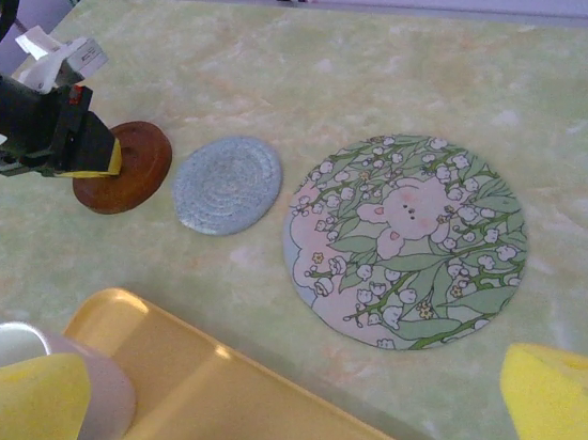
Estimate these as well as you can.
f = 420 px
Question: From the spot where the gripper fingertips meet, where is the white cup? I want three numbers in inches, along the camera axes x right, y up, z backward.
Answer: (-4.7, -2.9, -6.8)

